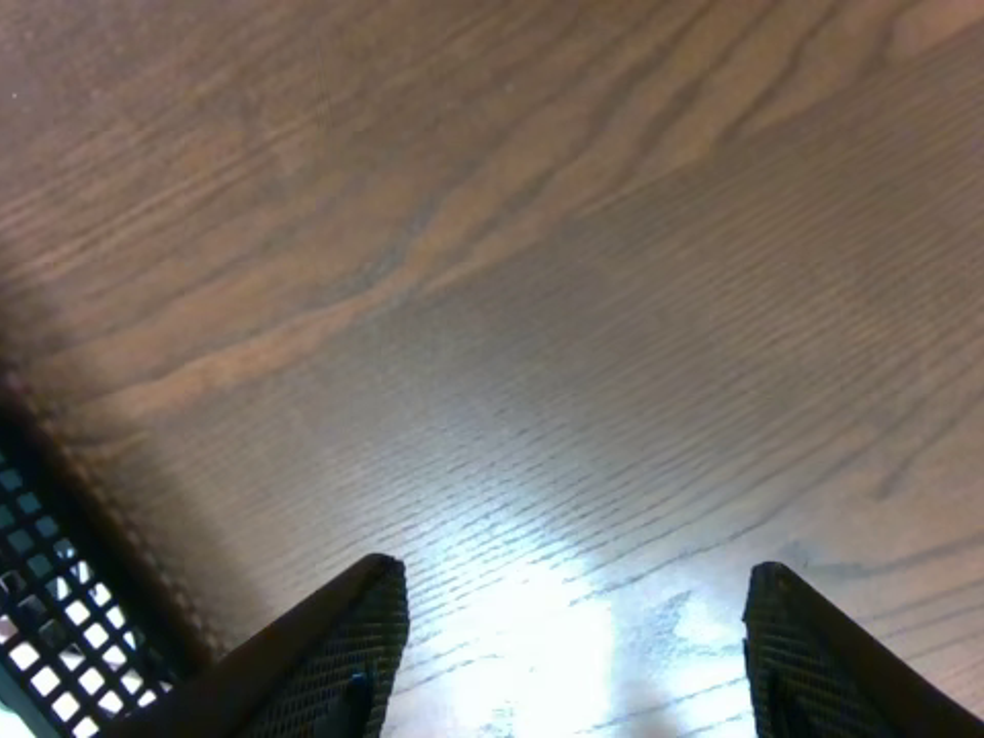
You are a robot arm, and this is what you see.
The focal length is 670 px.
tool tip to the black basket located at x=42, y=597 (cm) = 27.1
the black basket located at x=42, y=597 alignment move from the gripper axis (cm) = left: 20.9 and down: 11.9
